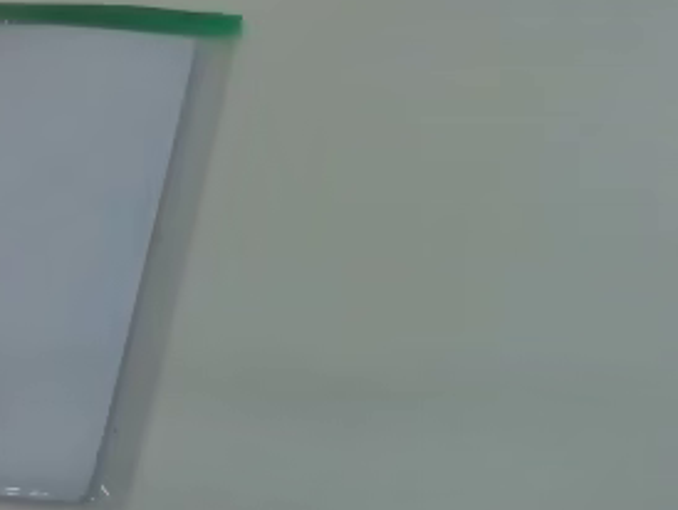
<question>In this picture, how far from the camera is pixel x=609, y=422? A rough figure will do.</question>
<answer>519 millimeters</answer>
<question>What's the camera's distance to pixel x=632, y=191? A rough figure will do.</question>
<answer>580 millimeters</answer>
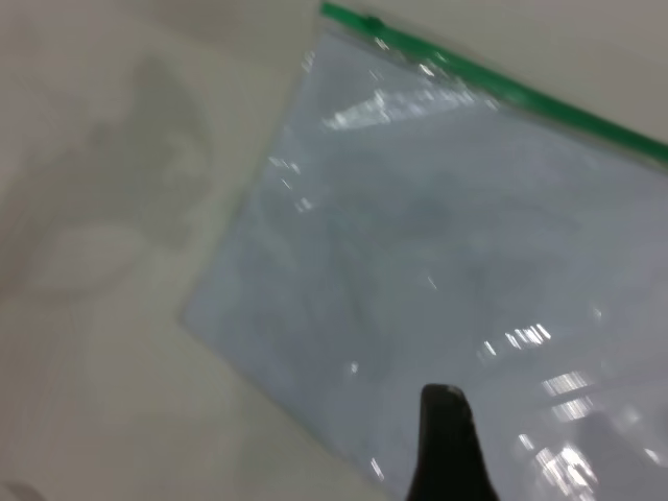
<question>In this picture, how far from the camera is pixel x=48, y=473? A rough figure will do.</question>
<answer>448 millimeters</answer>
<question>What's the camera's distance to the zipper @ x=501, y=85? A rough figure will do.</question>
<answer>368 millimeters</answer>
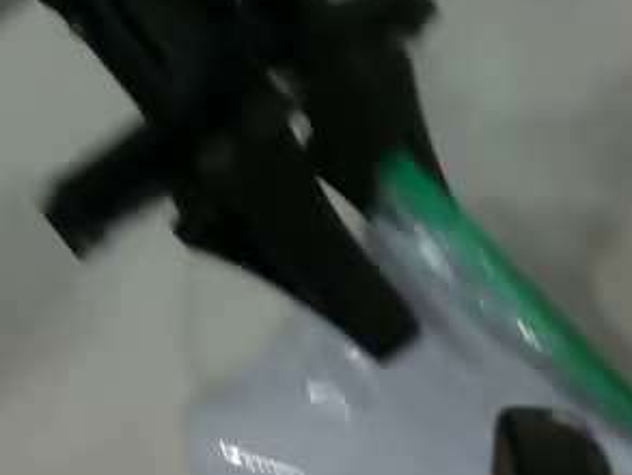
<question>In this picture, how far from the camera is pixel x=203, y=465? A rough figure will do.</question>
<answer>520 millimeters</answer>
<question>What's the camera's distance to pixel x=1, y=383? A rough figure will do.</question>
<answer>601 millimeters</answer>
